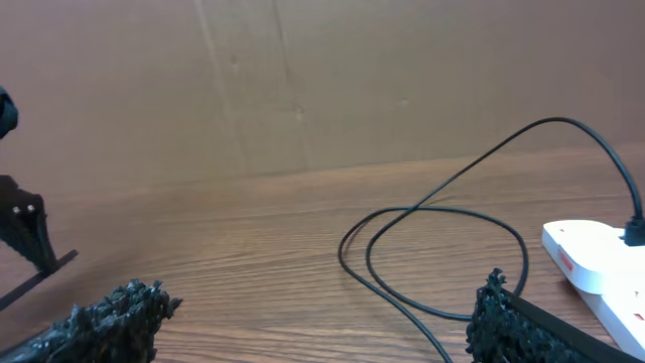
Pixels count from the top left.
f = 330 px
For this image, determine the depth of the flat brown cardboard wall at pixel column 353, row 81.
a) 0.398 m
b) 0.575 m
b)
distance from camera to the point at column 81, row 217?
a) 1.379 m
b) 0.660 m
b)
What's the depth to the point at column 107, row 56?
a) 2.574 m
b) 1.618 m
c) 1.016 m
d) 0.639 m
d)
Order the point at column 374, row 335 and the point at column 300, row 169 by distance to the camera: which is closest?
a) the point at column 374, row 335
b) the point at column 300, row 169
a)
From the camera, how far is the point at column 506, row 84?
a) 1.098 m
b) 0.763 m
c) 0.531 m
c)
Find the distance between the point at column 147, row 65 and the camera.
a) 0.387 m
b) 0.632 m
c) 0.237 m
b)
